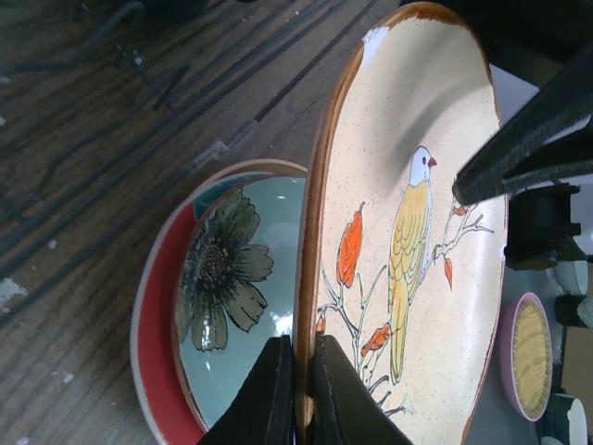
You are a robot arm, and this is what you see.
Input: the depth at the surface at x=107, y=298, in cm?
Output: Approximately 21.5 cm
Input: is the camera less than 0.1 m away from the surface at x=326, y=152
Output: Yes
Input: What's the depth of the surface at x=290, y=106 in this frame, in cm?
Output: Approximately 32.9 cm
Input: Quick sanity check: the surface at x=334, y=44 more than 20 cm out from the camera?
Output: Yes
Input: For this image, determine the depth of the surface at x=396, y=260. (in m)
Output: Approximately 0.149 m
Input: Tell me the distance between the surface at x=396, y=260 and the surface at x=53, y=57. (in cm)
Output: Approximately 22.3 cm
